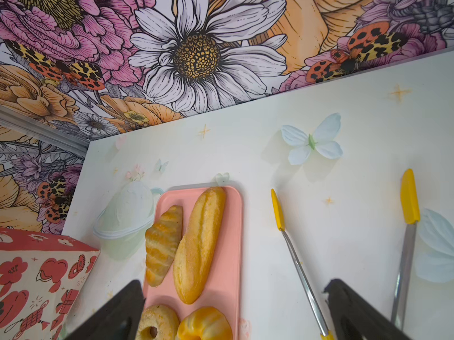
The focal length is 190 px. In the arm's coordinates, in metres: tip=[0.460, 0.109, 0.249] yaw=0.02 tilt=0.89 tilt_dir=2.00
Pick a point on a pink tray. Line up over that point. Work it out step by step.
Pink tray: at (220, 295)
Going straight down, the gripper lands at: (303, 261)
Offset right in the image ≈ -0.144 m
Offset up in the image ≈ -0.056 m
Image right, in the arm's axes = (cos(yaw), sin(yaw)) = (cos(0.02), sin(0.02)) = (1.000, 0.020)
Image up, in the arm's axes = (-sin(yaw), cos(yaw)) = (-0.020, 1.000)
Move = offset right × image right + offset up × image up = -0.144 × (1.000, 0.020) + (-0.056) × (-0.020, 1.000) = (-0.143, -0.059) m
Target = tip + move = (0.460, 0.109) + (-0.143, -0.059) = (0.317, 0.050) m
Distance to move = √((-0.143)² + (-0.059)²) = 0.155 m
Lined up before moving (within 0.02 m)? 0.155 ≥ 0.02, so no
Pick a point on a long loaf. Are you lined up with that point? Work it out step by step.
Long loaf: at (193, 256)
Going straight down, the gripper lands at: (303, 261)
Offset right in the image ≈ -0.175 m
Offset up in the image ≈ 0.003 m
Image right, in the arm's axes = (cos(yaw), sin(yaw)) = (cos(0.02), sin(0.02)) = (1.000, 0.020)
Image up, in the arm's axes = (-sin(yaw), cos(yaw)) = (-0.020, 1.000)
Move = offset right × image right + offset up × image up = -0.175 × (1.000, 0.020) + 0.003 × (-0.020, 1.000) = (-0.175, 0.000) m
Target = tip + move = (0.460, 0.109) + (-0.175, 0.000) = (0.285, 0.109) m
Distance to move = √((-0.175)² + 0.000²) = 0.175 m
Lined up (within 0.02 m)? 0.175 ≥ 0.02, so no
